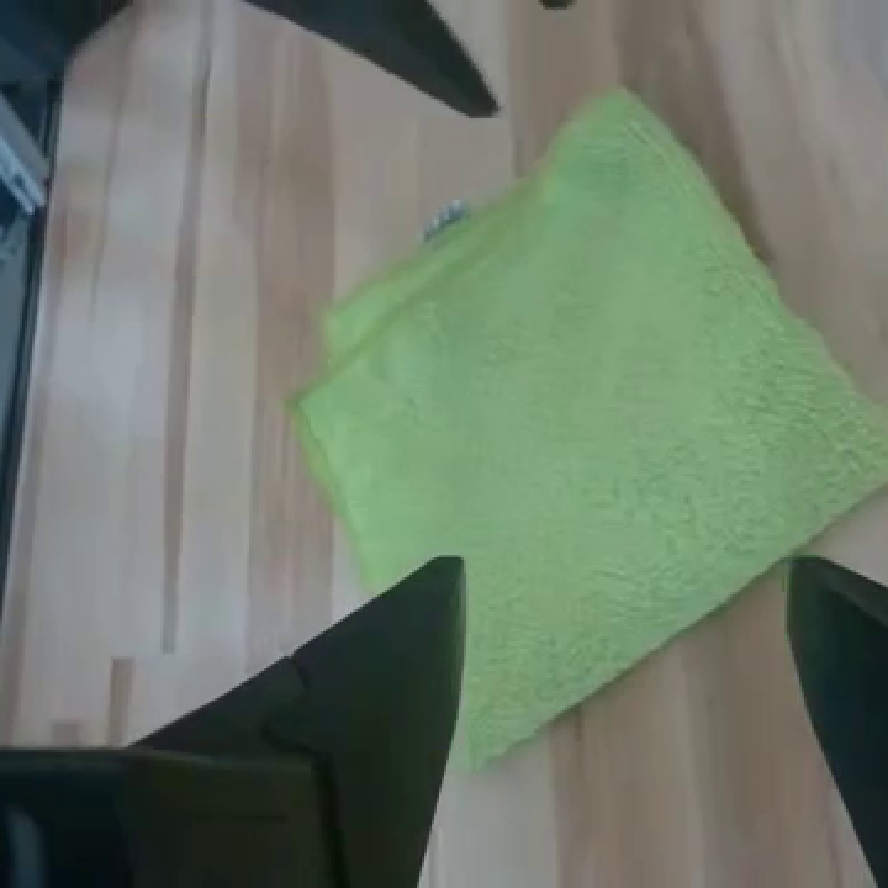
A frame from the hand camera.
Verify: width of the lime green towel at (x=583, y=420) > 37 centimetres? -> No
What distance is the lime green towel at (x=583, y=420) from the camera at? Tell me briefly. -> Measured from the camera, the lime green towel at (x=583, y=420) is 0.249 metres away.
